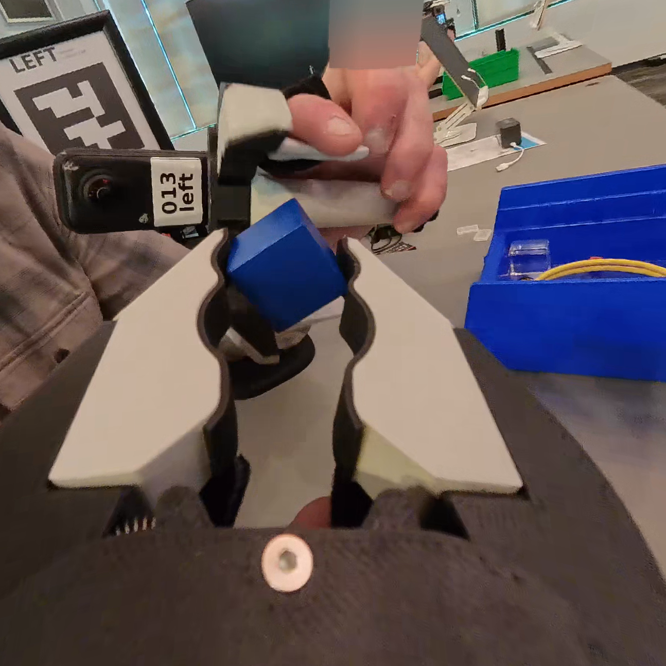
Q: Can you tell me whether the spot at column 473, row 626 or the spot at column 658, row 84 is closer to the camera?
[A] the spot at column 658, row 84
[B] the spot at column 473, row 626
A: B
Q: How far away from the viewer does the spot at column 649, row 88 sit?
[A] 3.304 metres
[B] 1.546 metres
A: A
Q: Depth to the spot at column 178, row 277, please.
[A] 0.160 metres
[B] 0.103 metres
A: B
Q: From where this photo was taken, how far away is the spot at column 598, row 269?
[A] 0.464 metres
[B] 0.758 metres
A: A
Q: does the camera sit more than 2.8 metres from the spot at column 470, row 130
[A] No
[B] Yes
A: A
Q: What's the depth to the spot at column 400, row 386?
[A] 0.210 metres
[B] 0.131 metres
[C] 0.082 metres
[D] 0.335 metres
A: C
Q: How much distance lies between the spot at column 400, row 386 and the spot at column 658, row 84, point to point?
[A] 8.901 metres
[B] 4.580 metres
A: B
